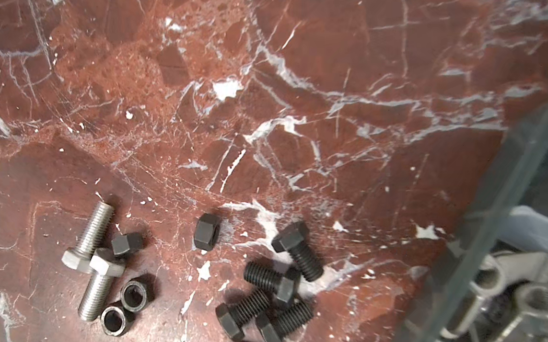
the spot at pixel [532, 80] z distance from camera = 9.1 inches
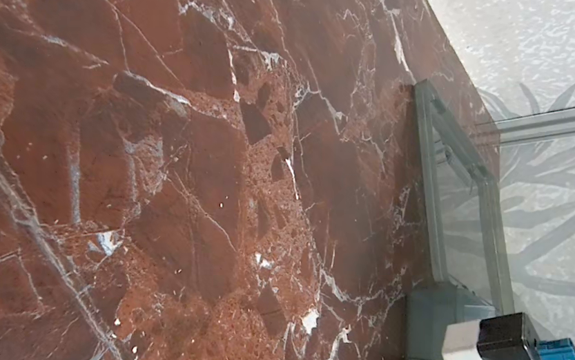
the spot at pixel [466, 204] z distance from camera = 26.1 inches
